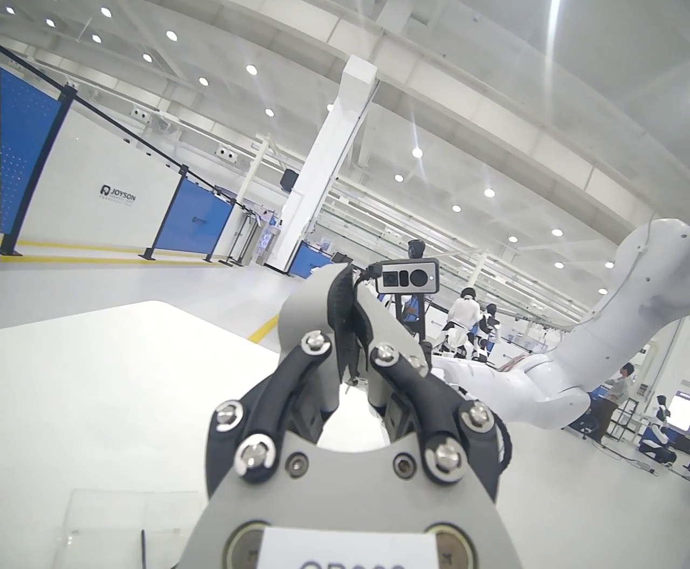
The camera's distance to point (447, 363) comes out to 0.35 m.
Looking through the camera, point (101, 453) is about 0.23 m away.
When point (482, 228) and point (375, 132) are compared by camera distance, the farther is point (482, 228).
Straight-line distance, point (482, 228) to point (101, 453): 6.35 m.
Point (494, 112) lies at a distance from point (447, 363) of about 4.38 m.
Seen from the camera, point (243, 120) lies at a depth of 5.09 m.
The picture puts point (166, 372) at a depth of 0.39 m.
